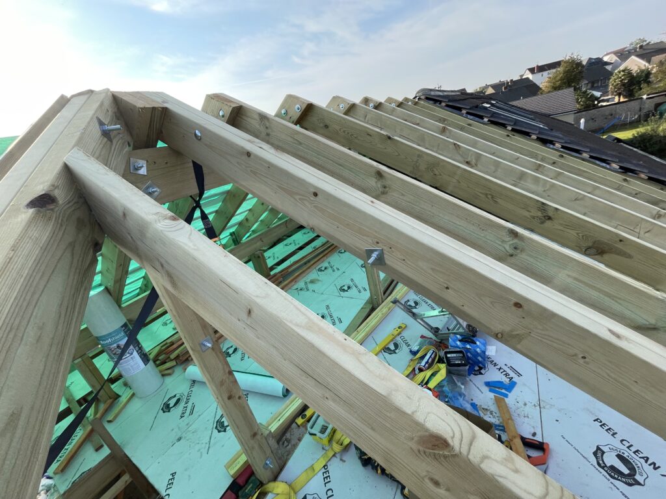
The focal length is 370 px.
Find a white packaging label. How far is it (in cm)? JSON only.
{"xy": [131, 354], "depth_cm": 257.4}
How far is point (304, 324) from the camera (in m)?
1.329
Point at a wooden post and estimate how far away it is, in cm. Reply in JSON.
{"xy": [222, 385], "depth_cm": 198.3}
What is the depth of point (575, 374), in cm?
141.4
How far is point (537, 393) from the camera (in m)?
2.459
